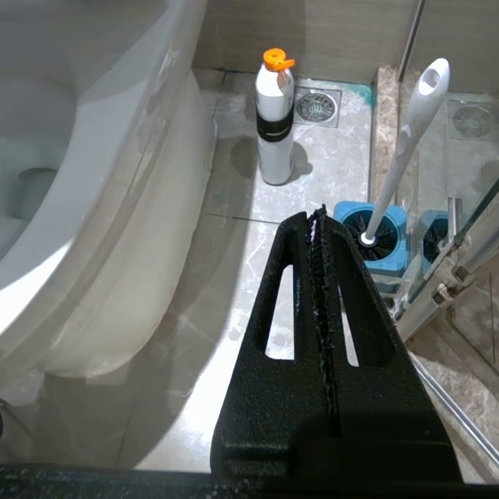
After rotating the photo 90 degrees clockwise, is the cleaner bottle at 275,84 higher or lower than the floor drain? higher
Would sliding the cleaner bottle at 275,84 leftward in the image start closing the horizontal gap to the floor drain? no
If the image were mirrored left to right before planning, on which side, left or right, would the toilet bowl at 19,134 appear? right
